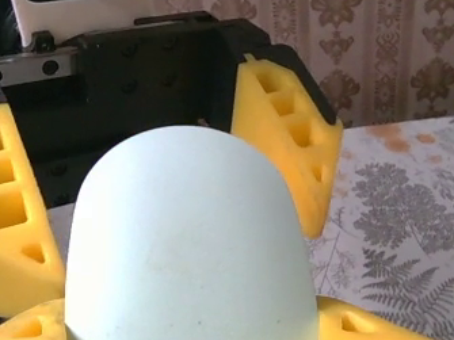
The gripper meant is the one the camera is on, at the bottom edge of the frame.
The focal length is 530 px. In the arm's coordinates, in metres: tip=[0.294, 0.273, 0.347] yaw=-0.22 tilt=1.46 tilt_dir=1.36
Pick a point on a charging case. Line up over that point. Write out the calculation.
Charging case: pixel (193, 294)
Going straight down, the gripper lands at: (189, 332)
Offset right in the image: about 0.002 m
Offset up in the image: about -0.006 m, after correcting for the viewing angle (in raw pixels, the point is above the landing spot)
Image right, in the arm's axes = (cos(yaw), sin(yaw)) = (cos(-0.22), sin(-0.22)) = (0.976, -0.218)
Image up, in the arm's axes = (-sin(yaw), cos(yaw)) = (0.218, 0.976)
Move = offset right * image right + offset up * image up = 0.002 * (0.976, -0.218) + (-0.006) * (0.218, 0.976) = (0.001, -0.006) m
Target = tip + move = (0.294, 0.273) + (0.001, -0.006) = (0.295, 0.267) m
Length of the move = sqrt(0.001^2 + (-0.006)^2) = 0.006 m
Lined up already (within 0.02 m)? 0.006 < 0.02, so yes
